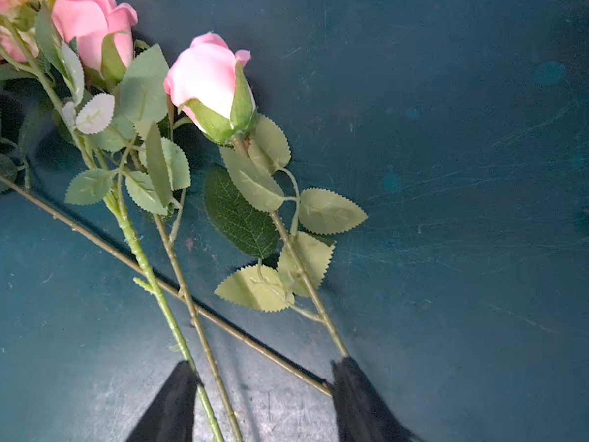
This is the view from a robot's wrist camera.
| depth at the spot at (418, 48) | 23.4 centimetres. |
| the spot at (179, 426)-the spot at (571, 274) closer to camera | The spot at (179, 426). |
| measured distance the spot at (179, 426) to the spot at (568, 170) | 25.7 centimetres. |
